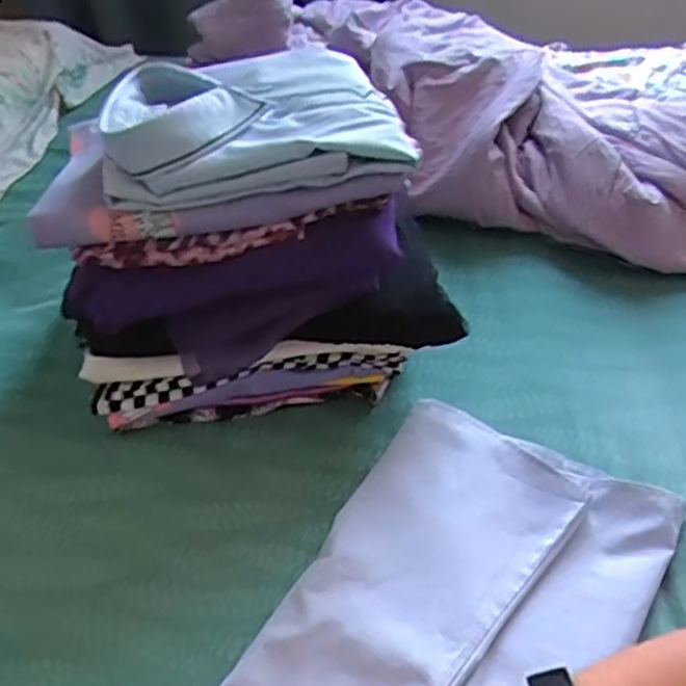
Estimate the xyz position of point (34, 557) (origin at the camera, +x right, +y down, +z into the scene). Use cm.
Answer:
(-23.6, 16.4, 52.1)

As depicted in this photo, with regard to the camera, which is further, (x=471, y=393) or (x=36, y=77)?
(x=36, y=77)

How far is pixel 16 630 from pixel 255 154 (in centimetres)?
37.7

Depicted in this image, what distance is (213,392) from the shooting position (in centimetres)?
59.7

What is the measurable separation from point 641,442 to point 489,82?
487 millimetres

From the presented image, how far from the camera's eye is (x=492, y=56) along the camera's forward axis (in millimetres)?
843

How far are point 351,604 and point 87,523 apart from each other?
0.225 metres

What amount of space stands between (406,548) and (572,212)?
1.449 ft

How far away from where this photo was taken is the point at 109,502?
55.2 cm

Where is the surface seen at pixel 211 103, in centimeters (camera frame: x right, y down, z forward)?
(-9.9, -18.0, 51.0)

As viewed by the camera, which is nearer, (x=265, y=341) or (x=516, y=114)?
(x=265, y=341)

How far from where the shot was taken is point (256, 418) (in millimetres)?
619

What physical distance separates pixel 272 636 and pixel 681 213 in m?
0.588

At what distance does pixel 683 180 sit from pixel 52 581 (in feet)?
2.336

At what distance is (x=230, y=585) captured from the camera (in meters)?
0.506

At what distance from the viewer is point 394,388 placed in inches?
25.39

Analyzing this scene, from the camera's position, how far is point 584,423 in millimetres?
583

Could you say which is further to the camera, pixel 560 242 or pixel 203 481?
pixel 560 242

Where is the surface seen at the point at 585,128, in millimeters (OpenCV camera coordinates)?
(281, -248, 787)

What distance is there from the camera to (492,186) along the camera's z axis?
0.765 metres

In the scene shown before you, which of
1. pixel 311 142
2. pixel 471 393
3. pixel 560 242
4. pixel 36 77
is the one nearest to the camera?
pixel 311 142

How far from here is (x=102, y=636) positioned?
476 millimetres

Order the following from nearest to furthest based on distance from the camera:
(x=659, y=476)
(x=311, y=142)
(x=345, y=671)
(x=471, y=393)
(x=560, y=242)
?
(x=345, y=671)
(x=311, y=142)
(x=659, y=476)
(x=471, y=393)
(x=560, y=242)
